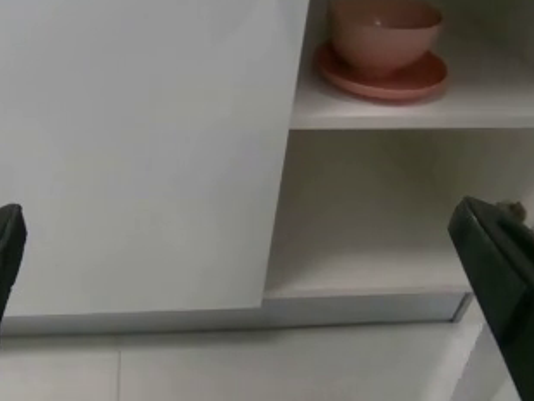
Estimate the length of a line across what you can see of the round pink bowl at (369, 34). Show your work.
Physical size ≈ 12.5 cm
Opposite edges: (332, 34), (438, 34)
Apparent size = 438 - 332 = 106 px
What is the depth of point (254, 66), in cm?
59.1
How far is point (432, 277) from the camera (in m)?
0.869
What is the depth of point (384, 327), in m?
0.947
